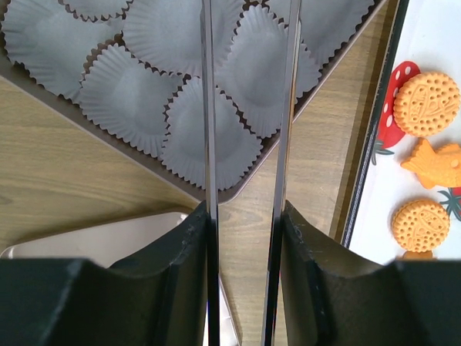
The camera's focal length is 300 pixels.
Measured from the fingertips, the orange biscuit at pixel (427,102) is 168 millimetres away.
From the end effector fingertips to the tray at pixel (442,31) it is 197 millimetres.
